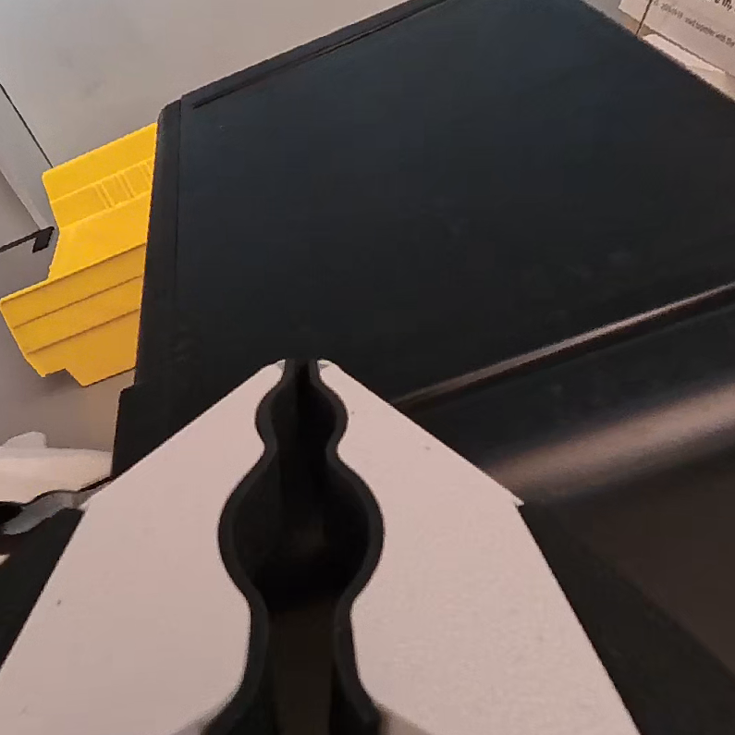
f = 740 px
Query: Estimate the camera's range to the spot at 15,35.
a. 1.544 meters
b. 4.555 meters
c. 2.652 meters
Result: c
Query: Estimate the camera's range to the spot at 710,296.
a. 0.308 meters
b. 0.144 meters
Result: b
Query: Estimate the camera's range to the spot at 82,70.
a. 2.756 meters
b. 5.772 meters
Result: a
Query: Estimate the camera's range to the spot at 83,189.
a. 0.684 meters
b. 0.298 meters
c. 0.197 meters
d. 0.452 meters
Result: a
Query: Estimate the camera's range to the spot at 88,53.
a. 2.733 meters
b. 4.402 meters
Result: a
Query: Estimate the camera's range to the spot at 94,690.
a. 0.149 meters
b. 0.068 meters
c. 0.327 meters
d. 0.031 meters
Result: b
